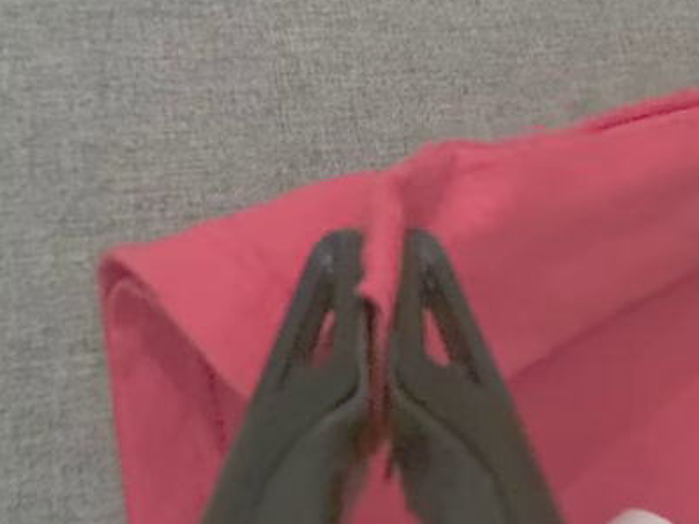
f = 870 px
From where the picture was taken, the spot at (112, 493) is about 15.0 cm away.
The depth of the spot at (680, 0) is 20.5 cm.
The camera's distance to the spot at (59, 284) comes out to 15.6 cm.
Seen from the camera, the spot at (285, 20) lies at a depth of 17.9 cm.
Along the camera's viewing axis, the spot at (39, 376) is 15.2 cm out.
Going straight from the spot at (680, 0) to the spot at (39, 376) covers 16.8 cm.
